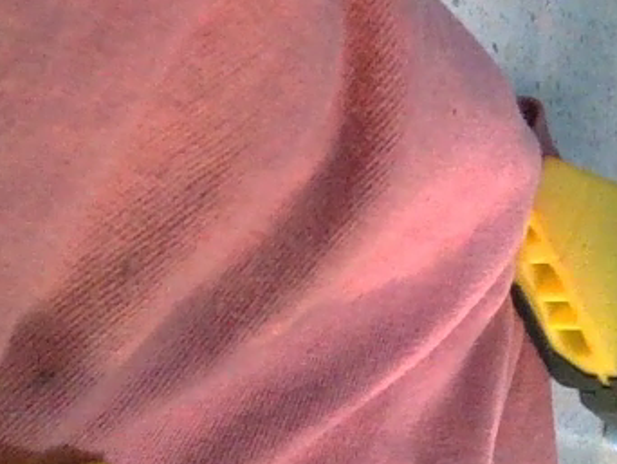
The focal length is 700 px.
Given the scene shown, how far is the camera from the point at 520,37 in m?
0.227

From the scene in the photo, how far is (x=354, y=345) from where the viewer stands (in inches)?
4.98

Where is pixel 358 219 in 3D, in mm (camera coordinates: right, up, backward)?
(8, 2, -111)

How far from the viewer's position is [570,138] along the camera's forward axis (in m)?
0.279

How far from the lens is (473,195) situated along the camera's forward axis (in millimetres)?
137

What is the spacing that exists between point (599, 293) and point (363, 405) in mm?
90

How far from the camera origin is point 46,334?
0.080m

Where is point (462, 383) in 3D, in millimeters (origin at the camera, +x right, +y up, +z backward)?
(36, -35, -162)

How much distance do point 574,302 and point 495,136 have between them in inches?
2.89

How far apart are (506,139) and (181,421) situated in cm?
8.3

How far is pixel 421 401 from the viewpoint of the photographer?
0.506 ft

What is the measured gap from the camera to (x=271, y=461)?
0.115m

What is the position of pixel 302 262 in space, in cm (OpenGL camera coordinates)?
(-0.1, -0.5, -10.8)

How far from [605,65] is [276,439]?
0.254 meters

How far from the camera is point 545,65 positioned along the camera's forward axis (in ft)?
0.811

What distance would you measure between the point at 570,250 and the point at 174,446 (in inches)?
5.00

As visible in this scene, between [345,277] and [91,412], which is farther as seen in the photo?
[345,277]

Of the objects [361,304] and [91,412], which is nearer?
[91,412]

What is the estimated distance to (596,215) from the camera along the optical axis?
0.193m
